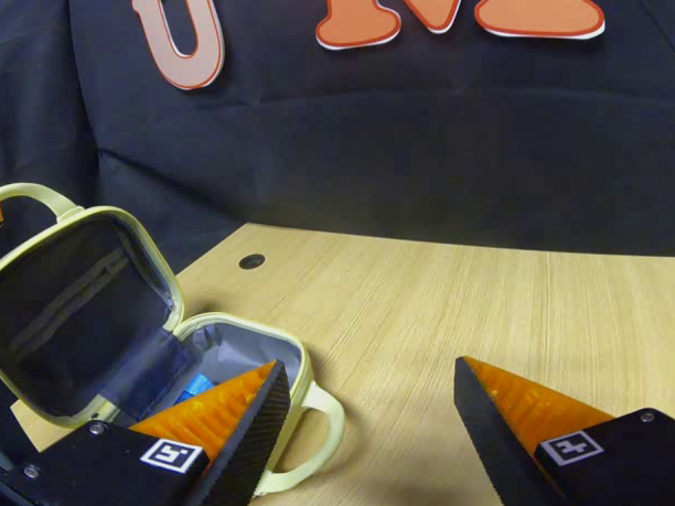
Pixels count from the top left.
| distance camera to the surface at (381,151) | 52.6 cm |
| nearer of the surface at (221,391) and the surface at (77,96) | the surface at (221,391) |
| depth of the surface at (205,377) | 44.1 cm |
| the surface at (202,108) depth (from camera) | 61.9 cm |
| range the surface at (432,90) to the surface at (202,108) | 45.8 cm |
| proximity winner the surface at (432,90) vs the surface at (403,192) | the surface at (432,90) |
| Euclidean distance the surface at (221,391) to the surface at (205,377) | 36.8 cm |
| Euclidean the surface at (77,96)–the surface at (381,151) | 92.5 cm |
